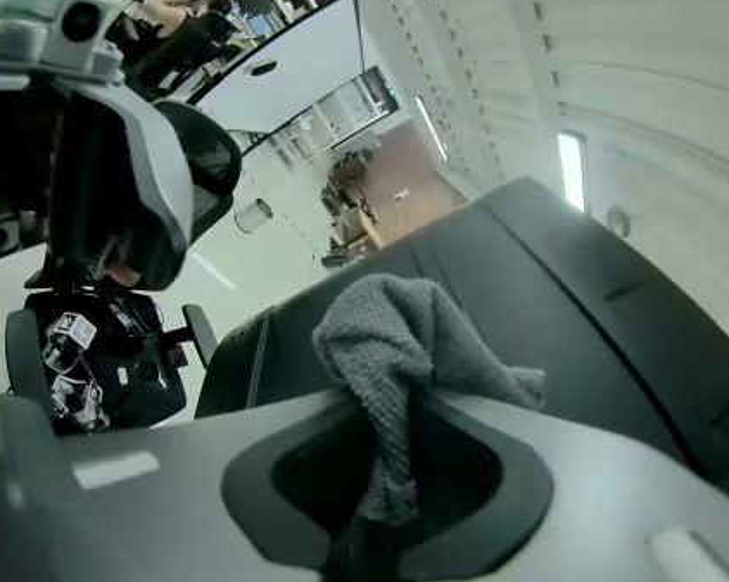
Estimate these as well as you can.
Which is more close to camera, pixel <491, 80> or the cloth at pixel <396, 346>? the cloth at pixel <396, 346>
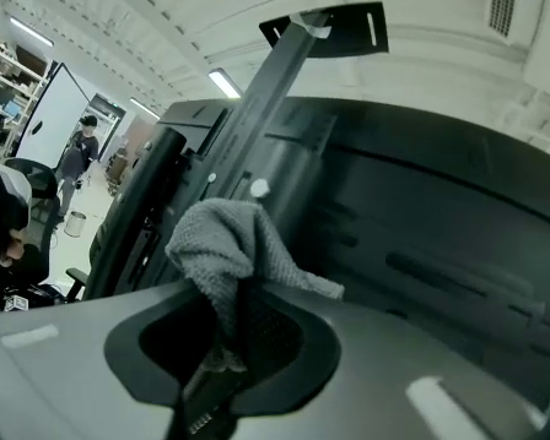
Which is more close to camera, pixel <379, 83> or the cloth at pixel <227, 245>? the cloth at pixel <227, 245>
